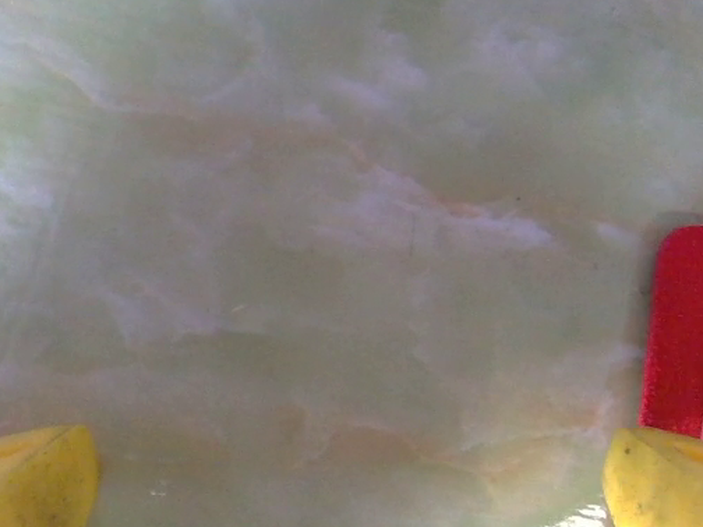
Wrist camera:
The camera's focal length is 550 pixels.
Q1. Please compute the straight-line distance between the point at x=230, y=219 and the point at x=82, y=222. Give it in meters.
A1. Best guess: 0.025 m.

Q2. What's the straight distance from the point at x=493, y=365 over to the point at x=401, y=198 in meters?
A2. I'd say 0.035 m.

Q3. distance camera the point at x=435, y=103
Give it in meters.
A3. Close to 0.095 m.

